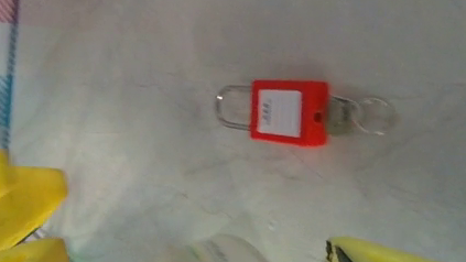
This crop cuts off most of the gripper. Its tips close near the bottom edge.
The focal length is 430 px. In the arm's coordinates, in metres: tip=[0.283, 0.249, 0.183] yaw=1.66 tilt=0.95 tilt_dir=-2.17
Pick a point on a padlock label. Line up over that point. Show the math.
Padlock label: pixel (278, 110)
Spot straight below the gripper: (456, 187)
Error right in the image ~ -0.091 m
Error up in the image ~ 0.041 m
Image right, in the arm's axes = (cos(yaw), sin(yaw)) = (cos(1.66), sin(1.66)) = (-0.089, 0.996)
Image up, in the arm's axes = (-sin(yaw), cos(yaw)) = (-0.996, -0.089)
Move = error right * image right + error up * image up = -0.091 * (-0.089, 0.996) + 0.041 * (-0.996, -0.089) = (-0.033, -0.094) m
Goal = tip + move = (0.283, 0.249) + (-0.033, -0.094) = (0.250, 0.155) m
Distance to move = sqrt((-0.033)**2 + (-0.094)**2) = 0.100 m
Lined up before moving (within 0.02 m)? 0.100 >= 0.02, so no
